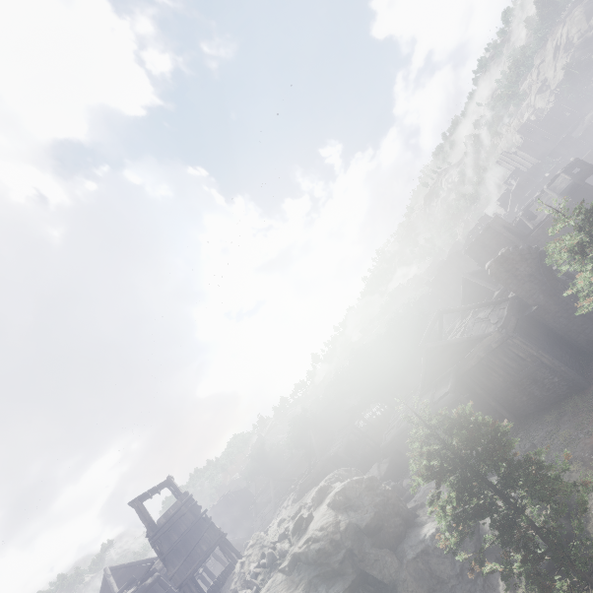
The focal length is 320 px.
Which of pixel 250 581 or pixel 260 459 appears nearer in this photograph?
pixel 250 581

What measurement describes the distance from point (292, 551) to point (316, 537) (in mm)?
2229

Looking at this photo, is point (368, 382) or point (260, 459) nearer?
point (368, 382)

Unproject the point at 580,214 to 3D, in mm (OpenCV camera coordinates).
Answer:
(11641, -3340, 12778)

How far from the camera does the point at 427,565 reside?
12.8 metres

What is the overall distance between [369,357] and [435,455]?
4204 centimetres

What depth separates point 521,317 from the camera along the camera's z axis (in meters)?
21.9

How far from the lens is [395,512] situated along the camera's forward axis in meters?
15.8

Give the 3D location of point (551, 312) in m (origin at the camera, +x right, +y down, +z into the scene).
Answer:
(16.91, 1.11, 20.64)

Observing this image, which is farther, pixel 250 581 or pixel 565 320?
pixel 565 320

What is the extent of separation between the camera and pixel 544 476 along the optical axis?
8.09m

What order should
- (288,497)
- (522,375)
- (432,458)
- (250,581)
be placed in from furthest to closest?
(288,497)
(522,375)
(250,581)
(432,458)

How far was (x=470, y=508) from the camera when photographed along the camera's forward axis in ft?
31.4

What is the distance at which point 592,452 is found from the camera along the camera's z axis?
46.4 ft

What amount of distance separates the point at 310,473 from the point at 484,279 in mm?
29806

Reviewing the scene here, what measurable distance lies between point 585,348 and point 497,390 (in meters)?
5.88

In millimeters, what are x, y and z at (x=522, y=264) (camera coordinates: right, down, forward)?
(15160, -2104, 20915)

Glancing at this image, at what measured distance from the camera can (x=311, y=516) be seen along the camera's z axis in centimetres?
1648

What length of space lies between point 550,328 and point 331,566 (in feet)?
64.7

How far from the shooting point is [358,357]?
167ft

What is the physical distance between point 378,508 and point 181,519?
14.6 m

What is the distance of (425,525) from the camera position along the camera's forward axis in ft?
49.4

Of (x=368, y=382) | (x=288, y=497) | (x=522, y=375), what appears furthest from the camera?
(x=368, y=382)
